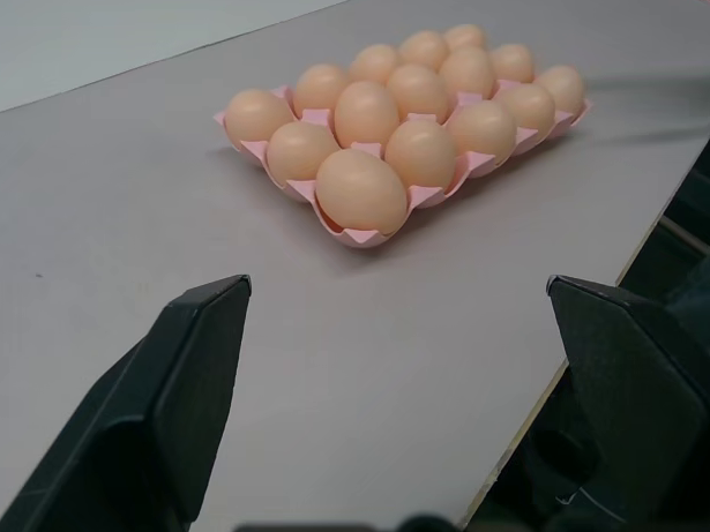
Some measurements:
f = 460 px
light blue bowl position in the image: Can't see any light blue bowl.
farther item, the point at (602, 269) vs the point at (318, 372): point at (602, 269)
the point at (438, 149) observed depth (cm): 23
the carton @ (353, 234) depth (cm): 22
